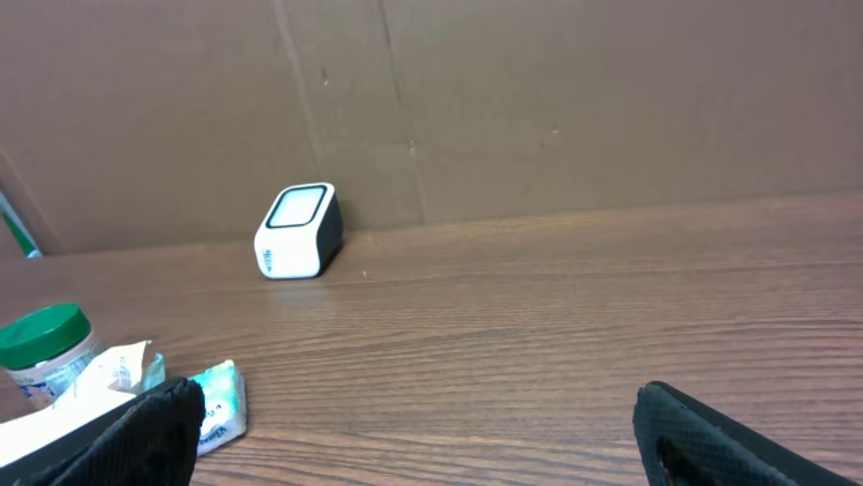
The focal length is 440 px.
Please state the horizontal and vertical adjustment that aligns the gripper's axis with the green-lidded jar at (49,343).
left 32.7 centimeters, then down 16.3 centimeters
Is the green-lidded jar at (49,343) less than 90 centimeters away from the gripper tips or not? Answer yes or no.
yes
